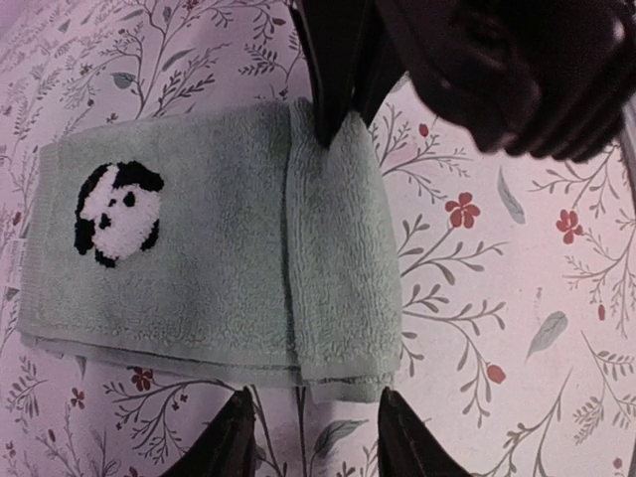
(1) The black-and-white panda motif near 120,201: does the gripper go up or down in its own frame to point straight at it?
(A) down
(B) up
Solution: (B) up
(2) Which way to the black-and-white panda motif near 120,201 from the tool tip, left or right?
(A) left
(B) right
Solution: (A) left
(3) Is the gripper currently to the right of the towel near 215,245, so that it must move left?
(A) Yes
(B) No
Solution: (A) Yes
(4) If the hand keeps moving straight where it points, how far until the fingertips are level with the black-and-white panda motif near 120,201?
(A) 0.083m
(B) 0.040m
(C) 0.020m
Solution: (A) 0.083m
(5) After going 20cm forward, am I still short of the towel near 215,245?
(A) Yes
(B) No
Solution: (B) No
